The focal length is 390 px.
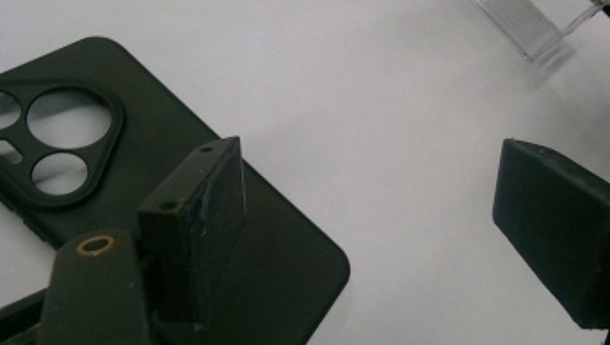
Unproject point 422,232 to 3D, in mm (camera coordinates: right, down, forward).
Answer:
(66, 33, 214)

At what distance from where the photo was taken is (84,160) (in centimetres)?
15.8

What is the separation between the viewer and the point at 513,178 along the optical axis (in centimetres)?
9.1

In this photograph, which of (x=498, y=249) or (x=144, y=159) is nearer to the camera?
(x=144, y=159)

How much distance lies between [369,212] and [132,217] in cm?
11.4

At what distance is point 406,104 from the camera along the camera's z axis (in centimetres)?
25.4

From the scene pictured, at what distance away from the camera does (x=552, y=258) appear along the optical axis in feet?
0.257

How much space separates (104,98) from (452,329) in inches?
7.82

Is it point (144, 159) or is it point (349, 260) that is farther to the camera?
point (349, 260)

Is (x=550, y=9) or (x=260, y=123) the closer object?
(x=260, y=123)

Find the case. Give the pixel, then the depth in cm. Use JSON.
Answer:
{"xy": [246, 256], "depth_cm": 16.6}

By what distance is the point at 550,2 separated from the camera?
0.399 metres

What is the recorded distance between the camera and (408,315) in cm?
18.9

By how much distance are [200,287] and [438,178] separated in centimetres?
19.1

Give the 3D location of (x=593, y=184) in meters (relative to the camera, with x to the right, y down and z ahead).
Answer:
(0.057, 0.002, 0.072)

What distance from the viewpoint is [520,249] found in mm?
89

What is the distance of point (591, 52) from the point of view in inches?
15.24

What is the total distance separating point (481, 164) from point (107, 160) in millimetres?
220
